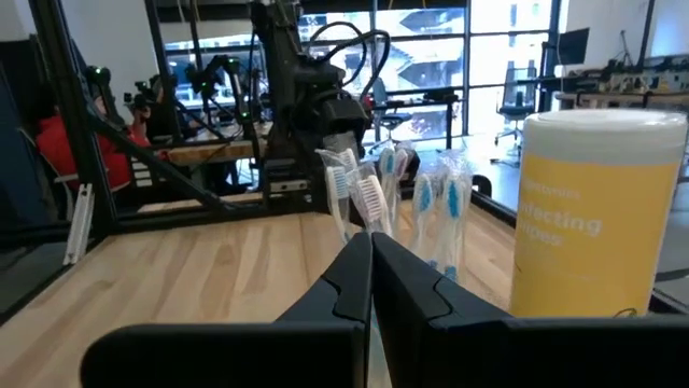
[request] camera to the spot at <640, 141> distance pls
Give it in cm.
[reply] 23.1
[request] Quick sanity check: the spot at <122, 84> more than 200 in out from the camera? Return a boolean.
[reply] False
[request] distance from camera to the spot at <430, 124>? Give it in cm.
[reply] 461.5
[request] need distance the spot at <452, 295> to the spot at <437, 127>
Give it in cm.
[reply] 480.8
